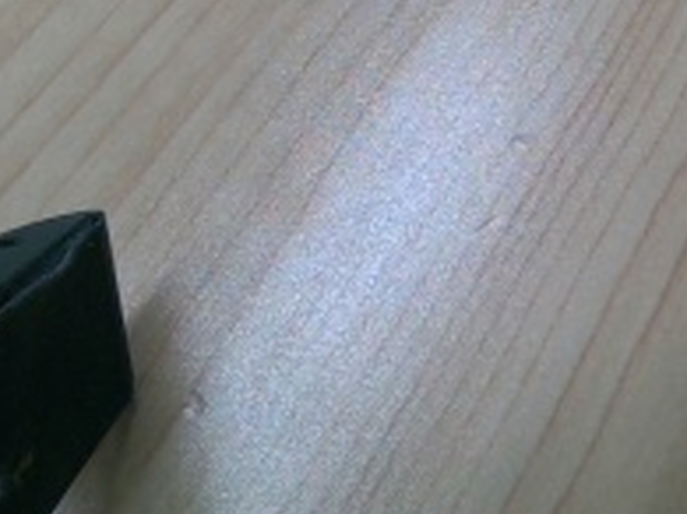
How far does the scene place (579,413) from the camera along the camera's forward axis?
0.092 meters

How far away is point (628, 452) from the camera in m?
0.090

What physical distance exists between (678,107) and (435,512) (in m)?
0.067

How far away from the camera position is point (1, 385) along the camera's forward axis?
7.1cm

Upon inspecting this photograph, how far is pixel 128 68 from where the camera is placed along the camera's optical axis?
0.119 metres

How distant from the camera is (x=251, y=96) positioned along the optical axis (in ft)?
0.378

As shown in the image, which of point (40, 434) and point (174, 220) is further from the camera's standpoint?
point (174, 220)

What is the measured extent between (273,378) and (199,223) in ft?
0.080

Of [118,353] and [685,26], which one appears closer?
[118,353]

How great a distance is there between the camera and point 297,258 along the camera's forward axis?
0.344ft

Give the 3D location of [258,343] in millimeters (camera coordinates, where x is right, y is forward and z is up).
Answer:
(-10, 101, -11)

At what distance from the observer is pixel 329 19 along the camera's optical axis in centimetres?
11.9

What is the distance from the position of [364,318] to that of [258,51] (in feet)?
0.150

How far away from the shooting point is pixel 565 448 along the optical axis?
9.1 cm

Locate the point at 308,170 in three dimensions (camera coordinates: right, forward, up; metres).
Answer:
(-0.005, 0.110, 0.012)

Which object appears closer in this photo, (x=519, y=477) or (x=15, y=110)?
(x=519, y=477)

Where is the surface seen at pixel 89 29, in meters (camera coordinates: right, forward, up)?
(-0.038, 0.123, 0.035)

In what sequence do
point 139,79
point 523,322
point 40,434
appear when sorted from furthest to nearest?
1. point 139,79
2. point 523,322
3. point 40,434

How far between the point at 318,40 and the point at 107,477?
0.222ft

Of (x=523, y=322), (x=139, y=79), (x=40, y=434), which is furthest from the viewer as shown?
(x=139, y=79)

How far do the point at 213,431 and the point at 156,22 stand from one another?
0.064m

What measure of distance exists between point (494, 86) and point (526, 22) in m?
0.013

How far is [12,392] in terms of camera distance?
72 mm
